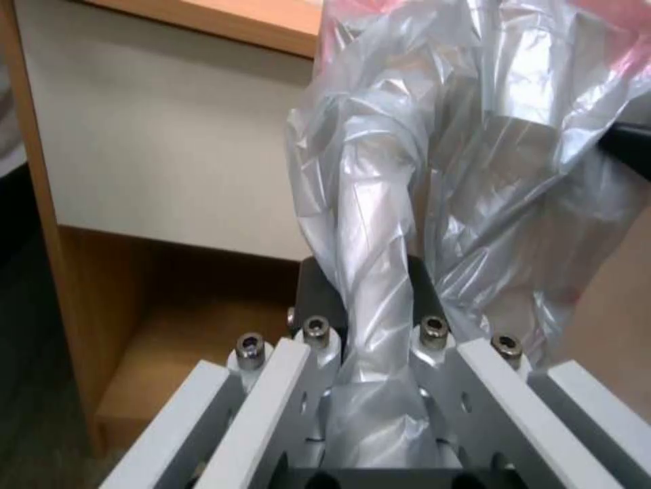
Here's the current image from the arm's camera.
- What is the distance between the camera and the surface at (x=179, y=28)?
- 245 mm
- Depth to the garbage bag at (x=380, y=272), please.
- 103 mm
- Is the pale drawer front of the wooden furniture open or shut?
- Shut
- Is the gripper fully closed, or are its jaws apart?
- The jaws are apart.
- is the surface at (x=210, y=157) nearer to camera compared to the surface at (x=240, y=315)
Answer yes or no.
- Yes
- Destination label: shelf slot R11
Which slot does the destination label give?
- R11
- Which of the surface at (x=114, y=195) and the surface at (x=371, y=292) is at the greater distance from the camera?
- The surface at (x=114, y=195)
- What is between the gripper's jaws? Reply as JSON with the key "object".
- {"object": "clear plastic bag"}
